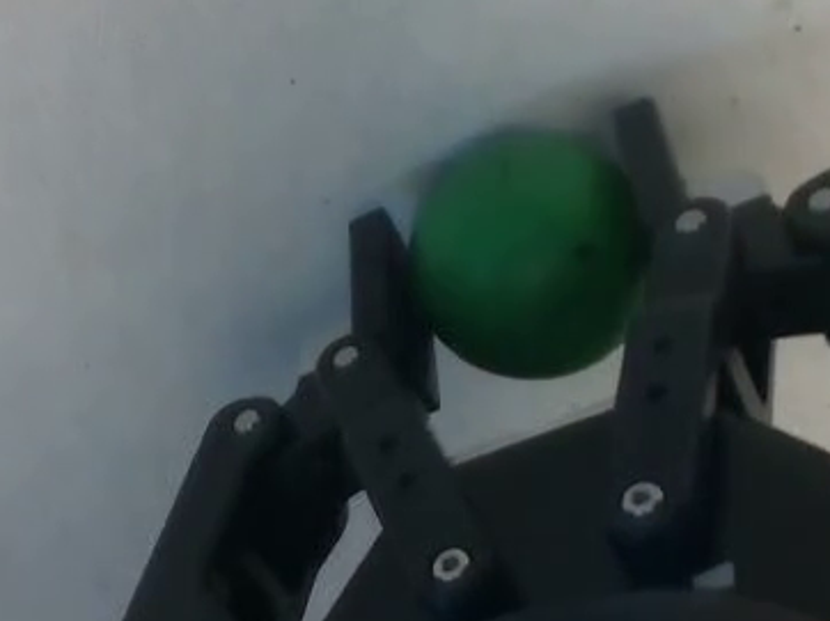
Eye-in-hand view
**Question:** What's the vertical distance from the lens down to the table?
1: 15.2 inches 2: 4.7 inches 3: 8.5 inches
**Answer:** 3

